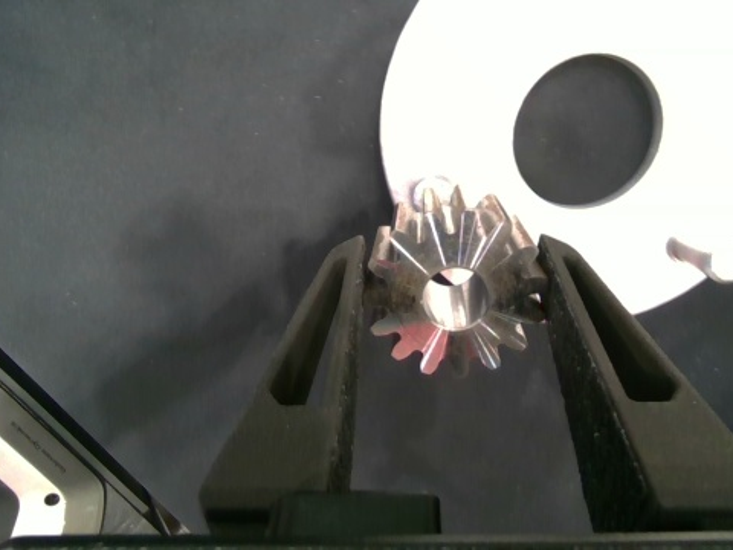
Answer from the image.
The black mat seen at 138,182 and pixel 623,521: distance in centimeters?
18.7 centimetres
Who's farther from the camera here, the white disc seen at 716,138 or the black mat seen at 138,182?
the black mat
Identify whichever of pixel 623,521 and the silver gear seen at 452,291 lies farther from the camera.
the silver gear seen at 452,291
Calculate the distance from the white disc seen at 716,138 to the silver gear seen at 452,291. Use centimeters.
11.3 centimetres
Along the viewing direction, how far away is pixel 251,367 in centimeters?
21.2 centimetres
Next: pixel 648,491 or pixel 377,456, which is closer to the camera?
pixel 648,491
